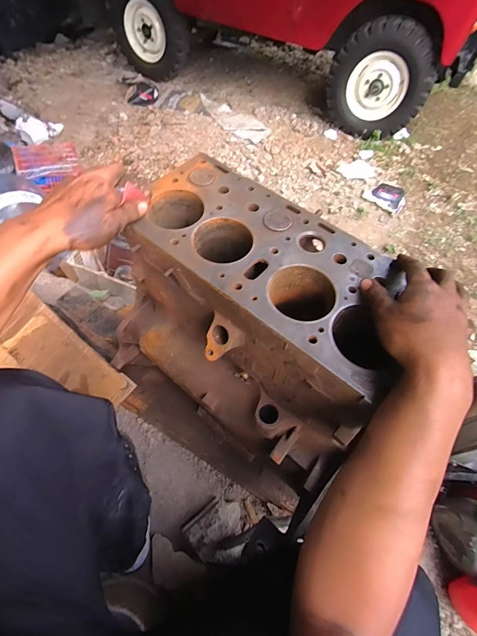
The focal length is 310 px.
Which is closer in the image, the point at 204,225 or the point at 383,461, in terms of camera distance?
the point at 383,461

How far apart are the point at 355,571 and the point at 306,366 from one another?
18.1 centimetres

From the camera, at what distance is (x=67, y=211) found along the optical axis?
32.5cm

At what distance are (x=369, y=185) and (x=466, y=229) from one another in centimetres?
65.5

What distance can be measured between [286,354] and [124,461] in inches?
13.23

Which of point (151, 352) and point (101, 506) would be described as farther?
point (151, 352)

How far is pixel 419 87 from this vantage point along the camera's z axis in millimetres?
2013

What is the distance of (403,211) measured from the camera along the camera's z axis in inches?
77.70

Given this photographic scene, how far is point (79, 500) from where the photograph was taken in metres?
0.401

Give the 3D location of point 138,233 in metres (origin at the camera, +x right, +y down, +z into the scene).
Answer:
(-0.133, -0.113, 0.409)

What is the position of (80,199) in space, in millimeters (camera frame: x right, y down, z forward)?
(-171, -128, 332)

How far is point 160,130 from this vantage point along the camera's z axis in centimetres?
242.5

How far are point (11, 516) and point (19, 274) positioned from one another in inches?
10.81

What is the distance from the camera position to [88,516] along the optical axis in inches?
16.53

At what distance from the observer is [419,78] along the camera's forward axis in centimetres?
197.4

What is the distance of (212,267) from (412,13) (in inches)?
95.24

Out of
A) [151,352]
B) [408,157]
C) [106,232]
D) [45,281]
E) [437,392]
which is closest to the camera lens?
[437,392]

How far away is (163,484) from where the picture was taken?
68.5 cm

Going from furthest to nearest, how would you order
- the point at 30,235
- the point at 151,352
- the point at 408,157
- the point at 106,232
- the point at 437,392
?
the point at 408,157 → the point at 151,352 → the point at 106,232 → the point at 30,235 → the point at 437,392

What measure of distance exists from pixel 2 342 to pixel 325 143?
8.140ft

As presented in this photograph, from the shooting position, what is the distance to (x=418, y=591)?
1.001 ft

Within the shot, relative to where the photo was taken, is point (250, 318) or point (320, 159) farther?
point (320, 159)

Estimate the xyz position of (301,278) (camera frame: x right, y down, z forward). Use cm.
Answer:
(8.2, -5.2, 40.2)
